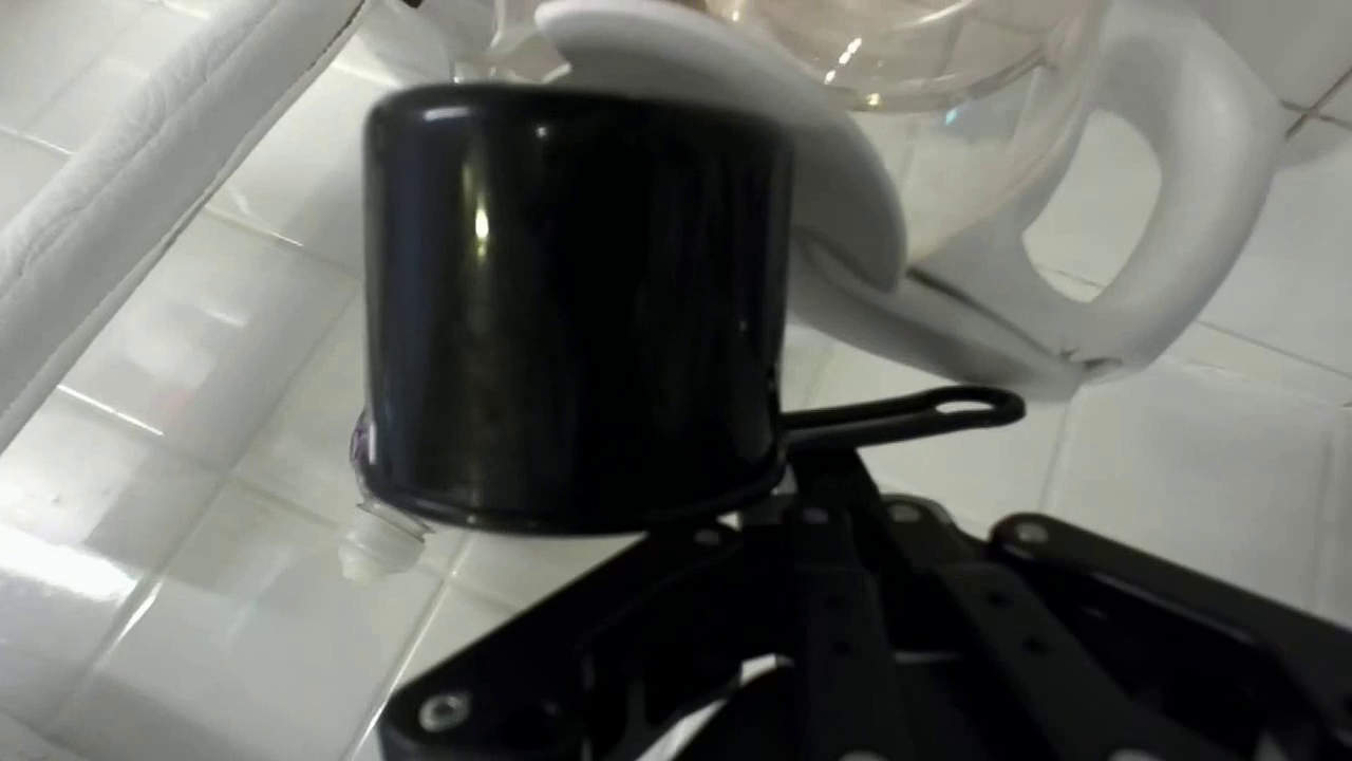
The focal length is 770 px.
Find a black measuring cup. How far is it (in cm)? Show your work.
Position in the image: (577, 317)
Edges: (685, 520), (699, 106)
Span in the image = sqrt((699 - 685)^2 + (520 - 106)^2) = 414 px
Real span: about 6.2 cm
Distance from the camera = focal length * real span / span in the image = 770 * 6.2 / 414 = 11.5 cm
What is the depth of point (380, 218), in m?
0.117
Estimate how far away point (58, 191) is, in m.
0.287
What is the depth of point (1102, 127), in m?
0.271
